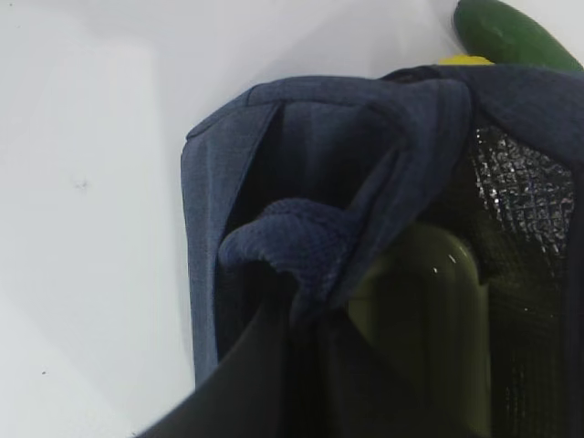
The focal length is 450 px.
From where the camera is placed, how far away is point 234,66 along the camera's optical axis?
0.834 ft

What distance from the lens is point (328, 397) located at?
0.238ft

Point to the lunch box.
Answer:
(420,319)

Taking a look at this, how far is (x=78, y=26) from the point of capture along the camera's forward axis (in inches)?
9.07

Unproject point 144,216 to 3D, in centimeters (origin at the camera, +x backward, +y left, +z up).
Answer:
(-24.2, 7.9, -0.7)

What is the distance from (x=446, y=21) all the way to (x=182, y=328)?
0.829 ft

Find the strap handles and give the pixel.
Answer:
[292,247]

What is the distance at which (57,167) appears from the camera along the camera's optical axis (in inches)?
9.01

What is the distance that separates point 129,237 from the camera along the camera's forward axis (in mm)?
240

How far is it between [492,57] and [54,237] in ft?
0.93

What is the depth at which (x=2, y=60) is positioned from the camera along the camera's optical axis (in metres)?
0.22

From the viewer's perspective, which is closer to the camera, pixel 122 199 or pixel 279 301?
pixel 279 301

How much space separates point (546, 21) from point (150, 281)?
0.32 m

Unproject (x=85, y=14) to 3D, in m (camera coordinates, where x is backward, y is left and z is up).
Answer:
(-0.231, 0.105, 0.097)

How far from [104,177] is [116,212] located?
19mm

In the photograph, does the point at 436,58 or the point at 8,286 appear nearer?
the point at 8,286

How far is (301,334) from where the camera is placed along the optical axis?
9.4 centimetres

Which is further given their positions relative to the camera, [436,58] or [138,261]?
[436,58]

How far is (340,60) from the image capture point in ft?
0.90
